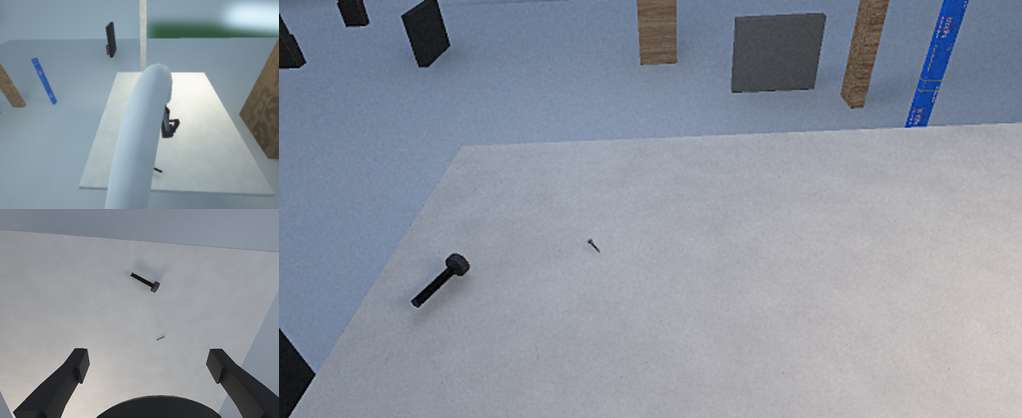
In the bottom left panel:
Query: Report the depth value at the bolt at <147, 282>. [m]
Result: 0.388 m.
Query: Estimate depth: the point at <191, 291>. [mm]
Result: 416 mm.
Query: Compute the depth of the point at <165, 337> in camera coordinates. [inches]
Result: 19.0 in.
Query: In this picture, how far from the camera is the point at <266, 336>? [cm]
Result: 130.9 cm.
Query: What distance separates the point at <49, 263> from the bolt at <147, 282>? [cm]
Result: 25.6 cm.
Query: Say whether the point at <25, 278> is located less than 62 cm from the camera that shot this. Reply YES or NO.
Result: YES.
